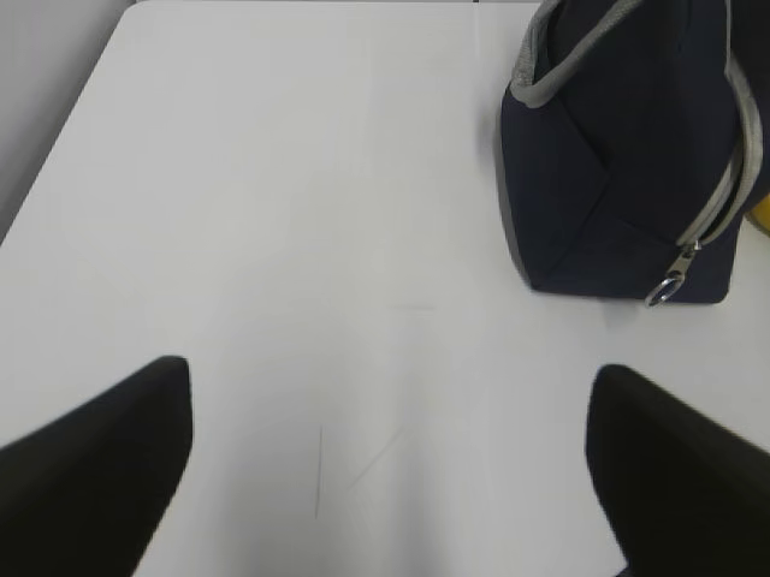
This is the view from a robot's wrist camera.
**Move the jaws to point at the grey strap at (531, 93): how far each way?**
Right by 96 mm, then up by 39 mm

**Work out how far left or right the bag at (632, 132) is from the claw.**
Right by 132 mm

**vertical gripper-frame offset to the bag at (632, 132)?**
Up by 25 mm

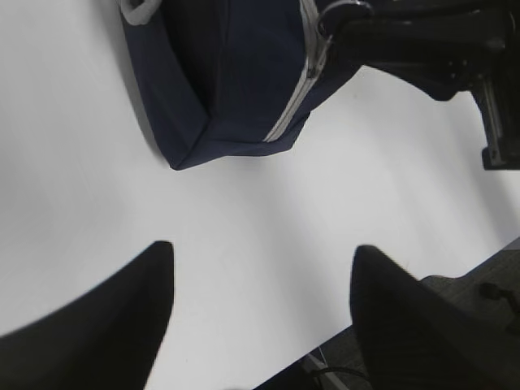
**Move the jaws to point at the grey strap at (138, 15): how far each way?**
Left by 103 mm, then up by 81 mm

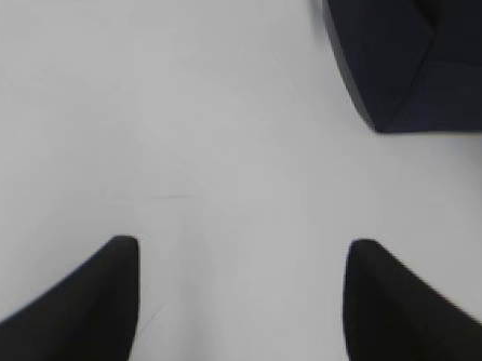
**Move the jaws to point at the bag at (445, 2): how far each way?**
Right by 149 mm, then up by 36 mm

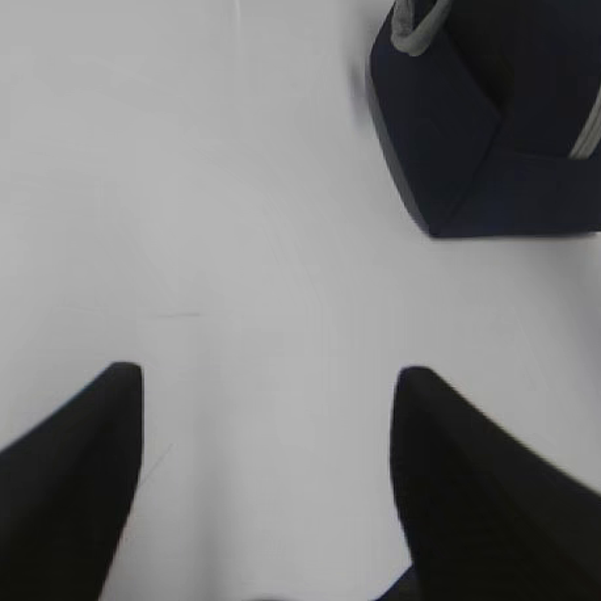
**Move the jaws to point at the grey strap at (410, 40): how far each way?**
Right by 105 mm, then up by 55 mm

